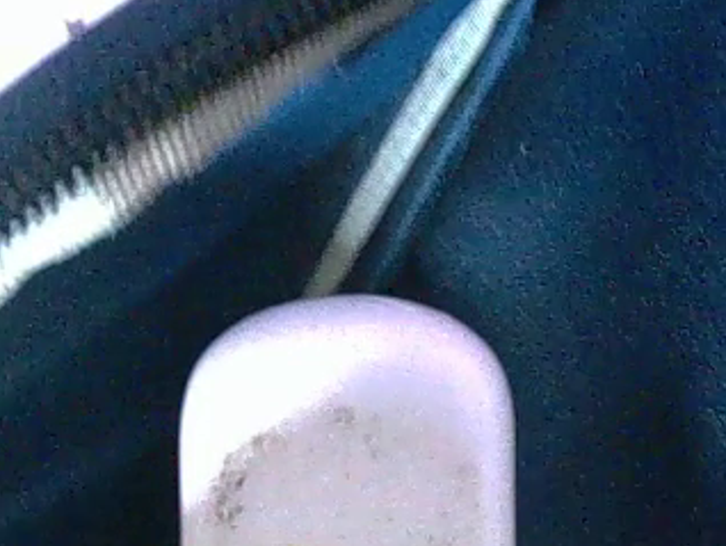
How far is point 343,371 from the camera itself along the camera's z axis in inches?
2.73

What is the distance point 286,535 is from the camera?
6.8 cm

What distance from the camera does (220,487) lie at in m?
0.068

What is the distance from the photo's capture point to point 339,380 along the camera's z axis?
69 millimetres

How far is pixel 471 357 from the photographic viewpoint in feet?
0.234

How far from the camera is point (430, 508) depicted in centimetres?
6.8

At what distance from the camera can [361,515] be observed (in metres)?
0.068

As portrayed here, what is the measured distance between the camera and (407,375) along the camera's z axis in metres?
0.069
